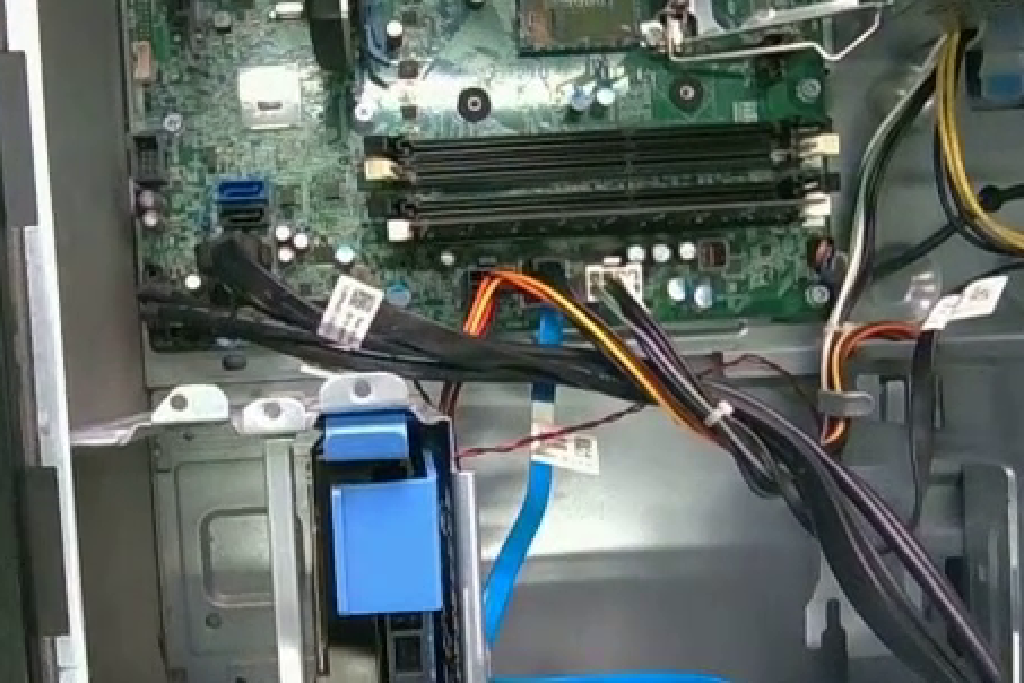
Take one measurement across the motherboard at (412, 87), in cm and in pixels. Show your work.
Physical span ≈ 24.4 cm
Endpoints: (132, 87), (826, 87)
Span in pixels = 826 - 132 = 694 px
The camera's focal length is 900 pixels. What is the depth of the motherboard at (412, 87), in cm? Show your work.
Depth = focal length × physical span / span in pixels = 900 × 24.4 / 694 = 31.6 cm
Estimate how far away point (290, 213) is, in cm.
31.6
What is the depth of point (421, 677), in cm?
18.6
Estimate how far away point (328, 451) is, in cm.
17.5
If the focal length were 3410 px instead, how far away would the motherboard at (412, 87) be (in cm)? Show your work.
Depth = focal length × physical span / span in pixels = 3410 × 24.4 / 694 = 119.9 cm
